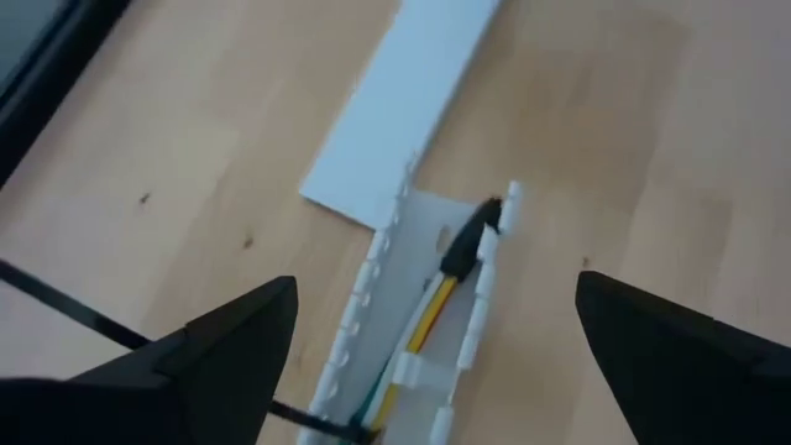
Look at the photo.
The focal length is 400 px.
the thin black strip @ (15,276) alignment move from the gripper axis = 23 cm to the left, 5 cm down.
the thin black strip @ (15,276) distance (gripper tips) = 25 cm.
